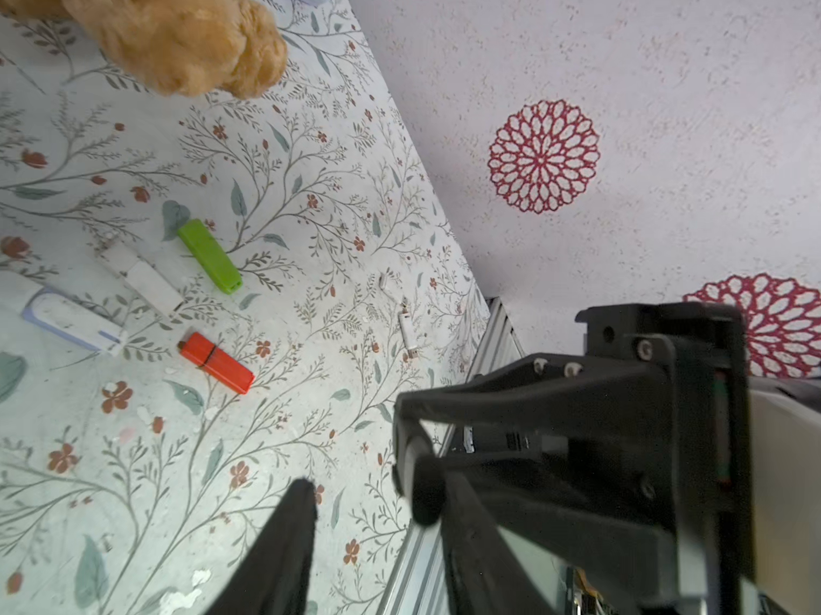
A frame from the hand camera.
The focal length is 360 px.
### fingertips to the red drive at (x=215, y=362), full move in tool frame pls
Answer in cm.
13 centimetres left, then 8 centimetres down, then 15 centimetres forward

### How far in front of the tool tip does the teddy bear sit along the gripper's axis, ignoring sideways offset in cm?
16 centimetres

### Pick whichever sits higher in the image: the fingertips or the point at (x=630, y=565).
the fingertips

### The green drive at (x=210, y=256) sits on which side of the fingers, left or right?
left

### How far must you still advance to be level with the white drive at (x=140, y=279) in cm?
16 centimetres

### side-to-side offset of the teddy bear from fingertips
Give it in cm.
12 centimetres left

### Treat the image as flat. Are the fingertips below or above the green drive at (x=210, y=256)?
below

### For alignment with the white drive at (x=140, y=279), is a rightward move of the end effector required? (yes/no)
no

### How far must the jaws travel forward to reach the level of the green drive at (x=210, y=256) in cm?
20 centimetres

